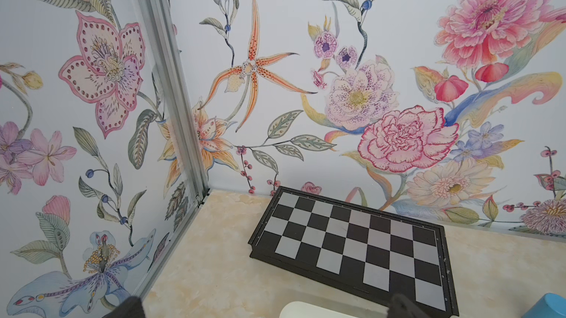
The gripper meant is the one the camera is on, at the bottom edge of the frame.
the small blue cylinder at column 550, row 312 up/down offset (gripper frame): down by 20.8 centimetres
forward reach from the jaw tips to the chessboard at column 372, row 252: 24.6 centimetres
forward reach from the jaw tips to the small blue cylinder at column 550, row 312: 14.3 centimetres
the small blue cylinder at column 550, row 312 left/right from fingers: right by 36.1 centimetres
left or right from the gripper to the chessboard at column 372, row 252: right
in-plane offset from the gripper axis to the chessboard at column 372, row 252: right by 17.4 centimetres, down by 21.2 centimetres
